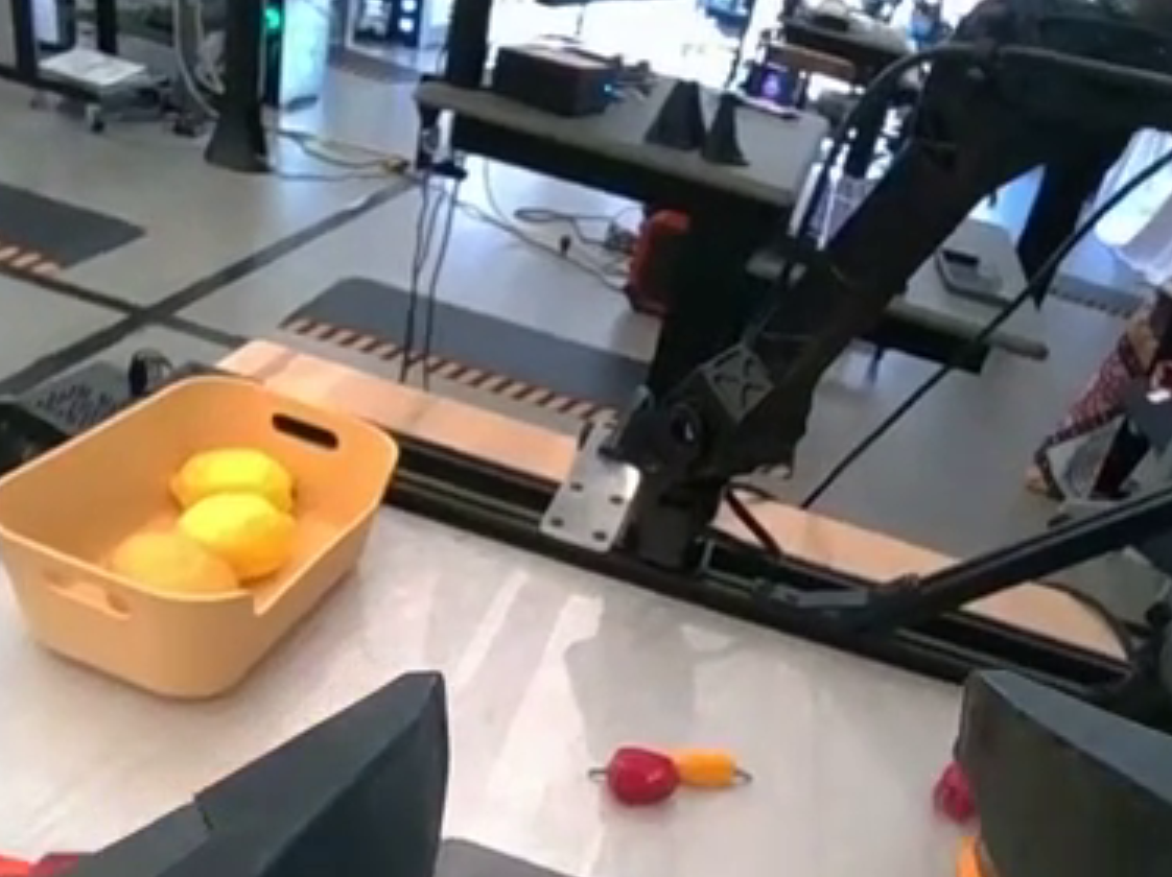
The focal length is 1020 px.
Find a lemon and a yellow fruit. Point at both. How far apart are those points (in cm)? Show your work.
Lemon: pixel (224, 471), depth ≈ 61.3 cm
Yellow fruit: pixel (170, 559), depth ≈ 54.8 cm
Gap in the image plane ≈ 5.3 cm
Depth gap = 61.3 - 54.8 = 6.5 cm
Total distance = √(gap in the image plane² + depth gap²) = √(5.3² + 6.5²) = 8.4 cm
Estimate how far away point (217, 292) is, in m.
3.174
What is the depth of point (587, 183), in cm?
125.6
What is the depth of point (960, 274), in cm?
137.3
